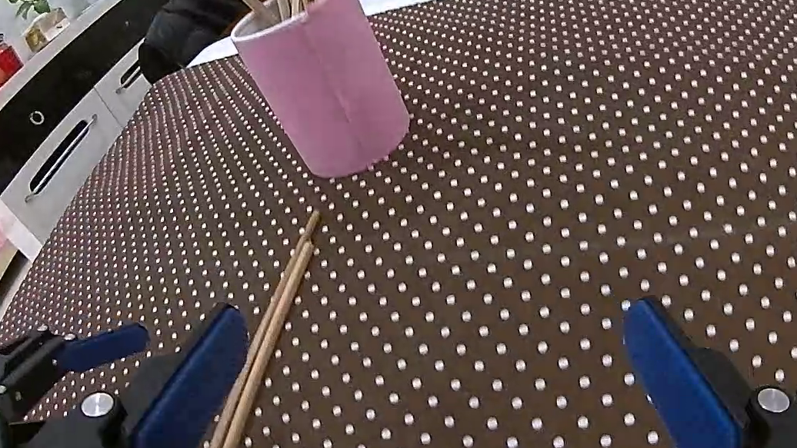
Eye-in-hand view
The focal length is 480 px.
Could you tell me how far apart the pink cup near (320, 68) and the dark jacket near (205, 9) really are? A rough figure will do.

679 millimetres

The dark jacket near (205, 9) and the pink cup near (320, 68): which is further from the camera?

the dark jacket

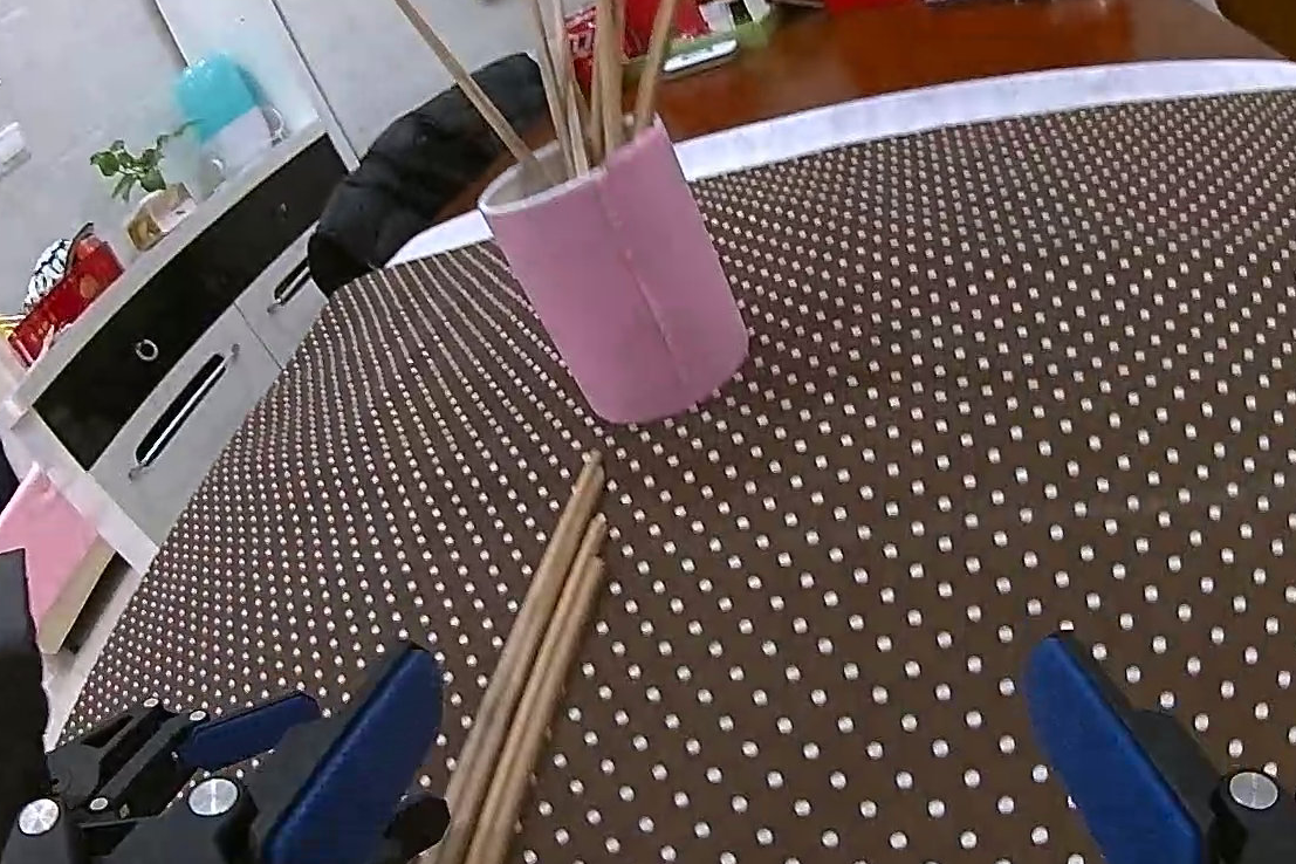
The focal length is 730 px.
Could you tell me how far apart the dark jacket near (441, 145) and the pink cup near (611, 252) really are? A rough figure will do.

726 millimetres

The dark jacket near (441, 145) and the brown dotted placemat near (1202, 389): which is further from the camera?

the dark jacket

